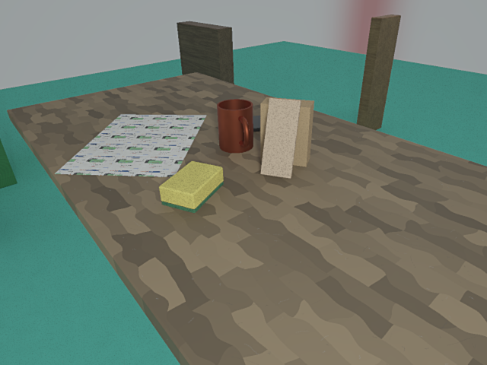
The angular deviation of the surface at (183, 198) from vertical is 1°.
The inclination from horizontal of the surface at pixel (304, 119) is 90°.
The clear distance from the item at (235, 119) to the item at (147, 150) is 2.2 in.
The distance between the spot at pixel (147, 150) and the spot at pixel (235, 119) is 7.3 in.
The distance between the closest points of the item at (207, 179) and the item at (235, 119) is 3.5 in.
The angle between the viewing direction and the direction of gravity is 60°.
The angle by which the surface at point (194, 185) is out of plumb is 89°.
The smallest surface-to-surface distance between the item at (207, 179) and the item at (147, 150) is 1.2 in.
